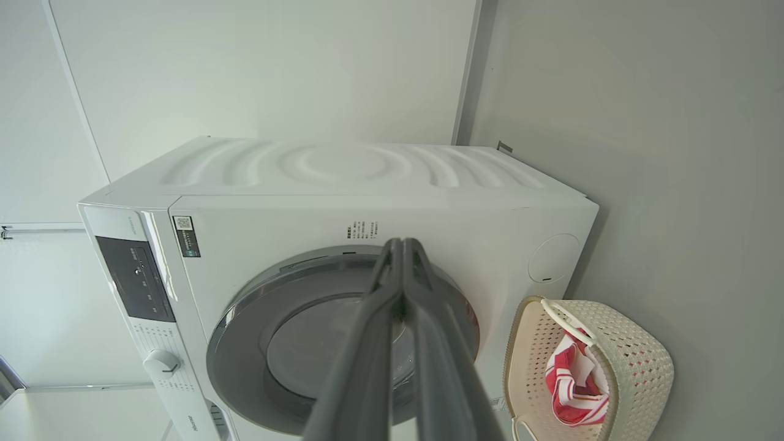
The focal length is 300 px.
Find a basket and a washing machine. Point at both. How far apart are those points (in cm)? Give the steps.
Basket: pixel (629, 353), depth ≈ 39.2 cm
Washing machine: pixel (241, 230), depth ≈ 40.3 cm
Gap across the image ≈ 54.8 cm
Depth gap = 40.3 - 39.2 = 1.1 cm
Straight-line distance = √(gap across the image² + depth gap²) = √(54.8² + 1.1²) = 54.8 cm
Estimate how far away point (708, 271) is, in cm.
36.0
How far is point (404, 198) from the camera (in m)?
0.46
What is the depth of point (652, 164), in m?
0.45
